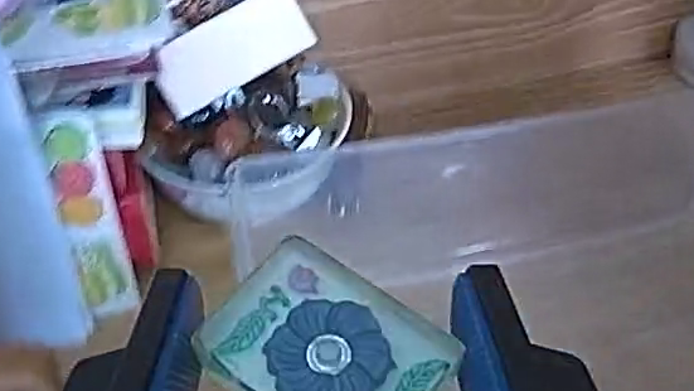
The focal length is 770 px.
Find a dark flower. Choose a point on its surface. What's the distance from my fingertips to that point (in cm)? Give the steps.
Where the fingertips would meet: pixel (329, 297), depth ≈ 13.1 cm
Dark flower: pixel (328, 357), depth ≈ 11.8 cm
Ahead = object depth - fingertip depth = 11.8 - 13.1 = -1.3 cm
Right of the fingertips ≈ 0.0 cm
Down from the fingertips ≈ 0.7 cm
Distance = sqrt(ahead^2 + right^2 + down^2) = sqrt((-1.3)^2 + 0.0^2 + 0.7^2) = 1.5 cm
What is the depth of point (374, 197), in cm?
33.8
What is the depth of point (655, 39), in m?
0.497
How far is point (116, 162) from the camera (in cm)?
31.7
